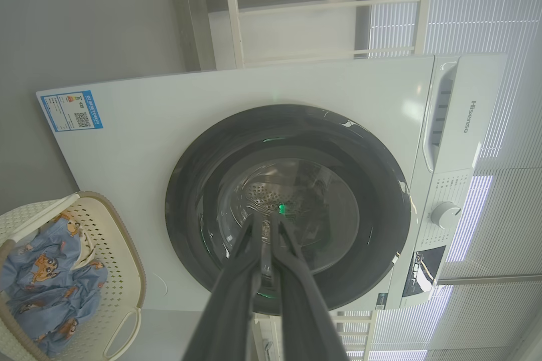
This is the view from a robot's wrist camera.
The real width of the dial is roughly 5.3 cm.
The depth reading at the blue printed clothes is 40.6 cm.
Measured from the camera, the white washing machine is 47.2 cm away.
